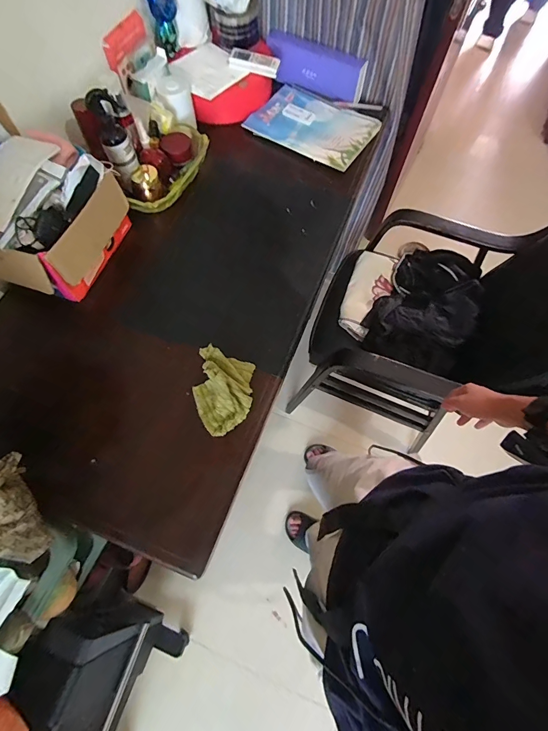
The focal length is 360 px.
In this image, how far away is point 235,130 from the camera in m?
0.900

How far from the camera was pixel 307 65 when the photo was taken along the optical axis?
35.79 inches

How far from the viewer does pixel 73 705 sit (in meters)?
0.772

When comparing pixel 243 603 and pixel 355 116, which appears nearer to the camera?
pixel 355 116

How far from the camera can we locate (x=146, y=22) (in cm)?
81.3

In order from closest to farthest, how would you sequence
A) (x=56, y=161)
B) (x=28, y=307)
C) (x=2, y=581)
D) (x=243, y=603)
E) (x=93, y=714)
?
(x=2, y=581)
(x=56, y=161)
(x=28, y=307)
(x=93, y=714)
(x=243, y=603)

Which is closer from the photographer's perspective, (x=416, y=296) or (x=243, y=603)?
(x=416, y=296)

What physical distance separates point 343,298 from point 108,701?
120.2 centimetres

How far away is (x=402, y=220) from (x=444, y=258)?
18.5cm

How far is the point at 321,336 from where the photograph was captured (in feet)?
3.482

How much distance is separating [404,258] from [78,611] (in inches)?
50.23

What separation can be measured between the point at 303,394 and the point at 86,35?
101.7cm

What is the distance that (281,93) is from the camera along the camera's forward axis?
93.5 cm

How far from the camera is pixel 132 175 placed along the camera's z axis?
76.6 cm

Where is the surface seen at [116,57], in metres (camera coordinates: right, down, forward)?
(-0.333, -0.651, 0.752)

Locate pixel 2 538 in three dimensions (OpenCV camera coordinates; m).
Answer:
(-0.369, 0.234, 0.482)

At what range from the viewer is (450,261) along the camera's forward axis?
43.28 inches

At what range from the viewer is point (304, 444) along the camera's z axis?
1349 mm

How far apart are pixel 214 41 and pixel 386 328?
0.841 meters

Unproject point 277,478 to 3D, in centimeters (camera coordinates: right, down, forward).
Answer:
(1.2, 41.6, 131.1)

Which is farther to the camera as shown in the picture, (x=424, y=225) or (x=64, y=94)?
(x=424, y=225)

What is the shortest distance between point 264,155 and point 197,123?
0.608 feet

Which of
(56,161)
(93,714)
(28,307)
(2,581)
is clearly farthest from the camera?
(93,714)
